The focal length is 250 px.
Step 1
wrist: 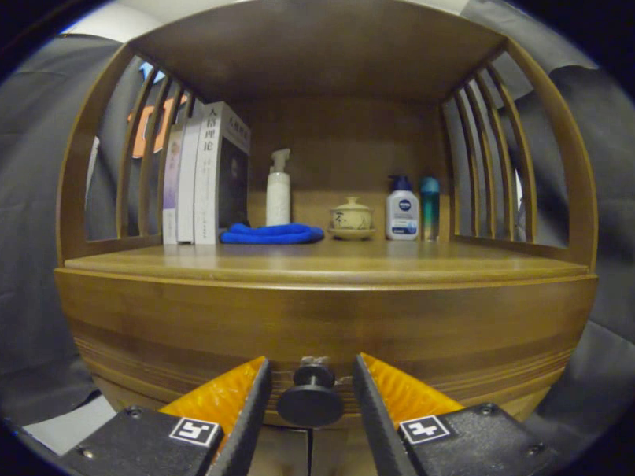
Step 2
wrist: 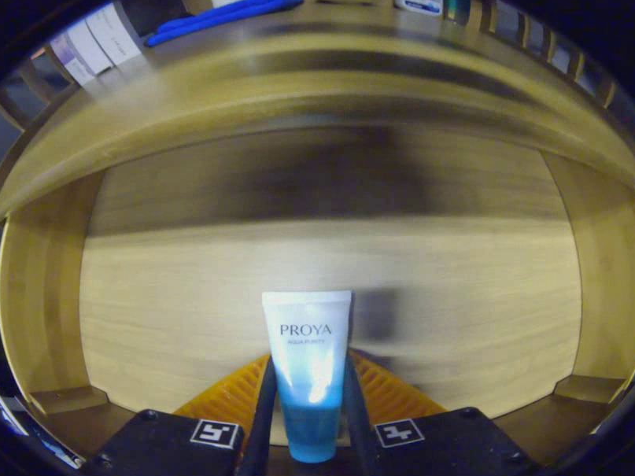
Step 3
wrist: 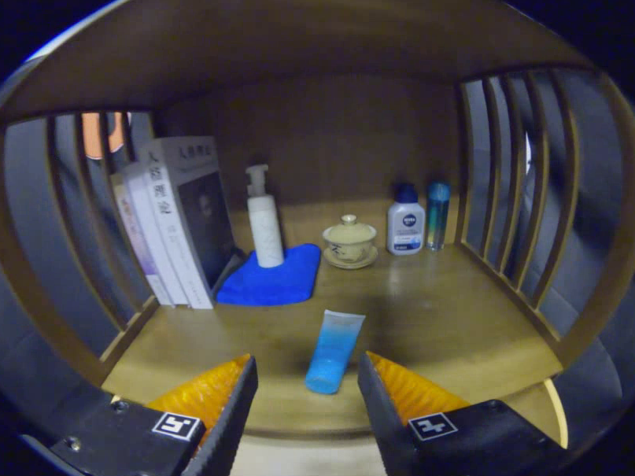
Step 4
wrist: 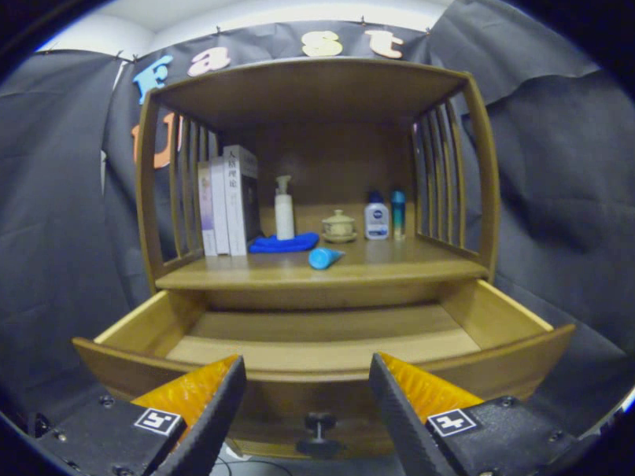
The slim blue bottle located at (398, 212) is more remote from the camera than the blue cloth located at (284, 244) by 87 mm.
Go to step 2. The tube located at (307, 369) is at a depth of 118 mm.
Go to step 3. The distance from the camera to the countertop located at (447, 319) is 246 mm.
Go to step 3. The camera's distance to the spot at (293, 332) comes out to 258 mm.
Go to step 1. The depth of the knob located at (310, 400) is 108 mm.
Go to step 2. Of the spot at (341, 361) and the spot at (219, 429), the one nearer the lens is the spot at (219, 429).
